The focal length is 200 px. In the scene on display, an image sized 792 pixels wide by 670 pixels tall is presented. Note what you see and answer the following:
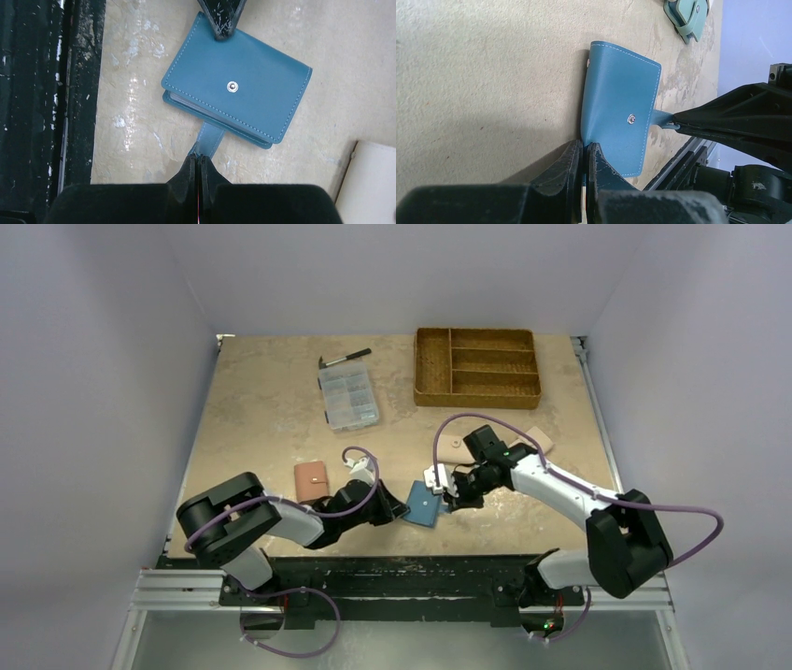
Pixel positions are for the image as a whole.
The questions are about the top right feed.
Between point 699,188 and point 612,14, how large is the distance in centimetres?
35.1

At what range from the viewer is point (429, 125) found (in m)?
0.090

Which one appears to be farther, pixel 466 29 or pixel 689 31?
pixel 689 31

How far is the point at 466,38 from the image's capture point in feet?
0.318

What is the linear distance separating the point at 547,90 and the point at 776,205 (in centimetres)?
36.8

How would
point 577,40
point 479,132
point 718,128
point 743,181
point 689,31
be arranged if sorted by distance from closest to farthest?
point 479,132, point 577,40, point 718,128, point 689,31, point 743,181

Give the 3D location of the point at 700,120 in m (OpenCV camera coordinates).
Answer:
(0.095, 0.007, 0.182)

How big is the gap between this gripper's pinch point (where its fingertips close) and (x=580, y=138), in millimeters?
17

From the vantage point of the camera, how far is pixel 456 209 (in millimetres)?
30

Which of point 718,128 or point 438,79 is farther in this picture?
point 718,128

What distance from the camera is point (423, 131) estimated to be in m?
0.088

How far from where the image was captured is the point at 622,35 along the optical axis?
0.634 feet

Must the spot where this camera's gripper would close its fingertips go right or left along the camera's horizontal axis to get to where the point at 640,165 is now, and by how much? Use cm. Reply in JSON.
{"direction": "right", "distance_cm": 4.8}

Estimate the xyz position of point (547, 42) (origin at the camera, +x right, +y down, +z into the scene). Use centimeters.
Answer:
(-3.2, -4.6, 13.1)

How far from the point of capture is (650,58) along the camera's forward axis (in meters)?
0.241

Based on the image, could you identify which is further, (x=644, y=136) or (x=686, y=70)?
(x=686, y=70)

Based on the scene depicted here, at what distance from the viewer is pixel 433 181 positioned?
9.3 centimetres

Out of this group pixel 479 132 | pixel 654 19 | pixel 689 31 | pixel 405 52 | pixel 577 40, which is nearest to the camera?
pixel 405 52

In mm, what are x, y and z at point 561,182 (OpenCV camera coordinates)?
(-13, 26, 75)

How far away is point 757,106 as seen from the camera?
0.171 m

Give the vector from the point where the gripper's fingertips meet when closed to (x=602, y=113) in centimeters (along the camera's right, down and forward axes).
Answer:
(1.2, -2.4, 0.5)

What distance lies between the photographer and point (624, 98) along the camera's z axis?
16.5 centimetres

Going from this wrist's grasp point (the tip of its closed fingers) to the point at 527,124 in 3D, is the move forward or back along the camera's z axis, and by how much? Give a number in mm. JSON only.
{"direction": "back", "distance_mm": 22}

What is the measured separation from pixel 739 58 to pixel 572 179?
2.033 ft

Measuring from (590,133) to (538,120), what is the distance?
0.127 feet

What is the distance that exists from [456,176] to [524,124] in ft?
0.143

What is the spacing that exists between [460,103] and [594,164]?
0.072 m
